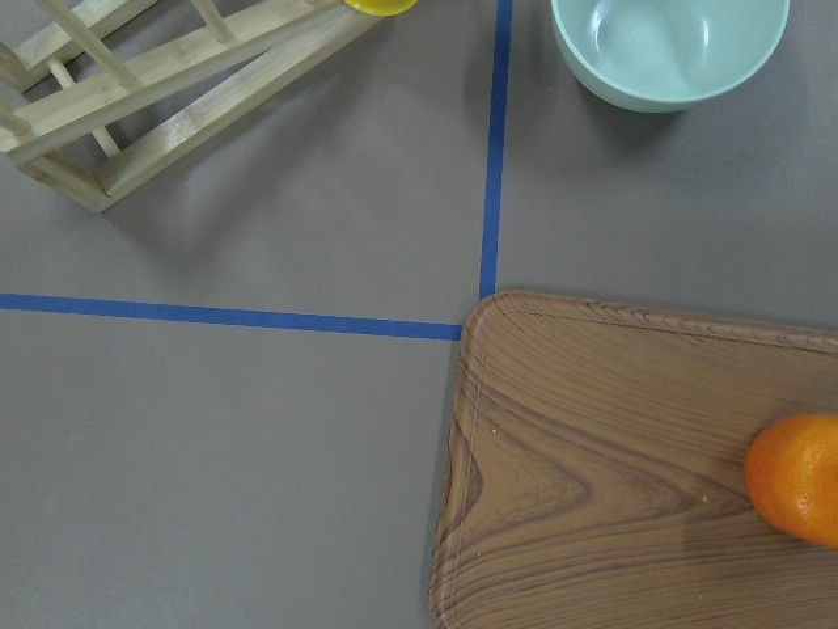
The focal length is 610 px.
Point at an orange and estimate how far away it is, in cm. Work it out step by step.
Location: (799, 478)
Opposite edges: (790, 417), (790, 535)
Size in pixels = 535 - 417 = 118 px
Physical size ≈ 6.2 cm
Distance from the camera = focal length * physical size / size in pixels = 610 * 6.2 / 118 = 32.1 cm
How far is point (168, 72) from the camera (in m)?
0.320
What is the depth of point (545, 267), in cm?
38.4
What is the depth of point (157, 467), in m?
0.375
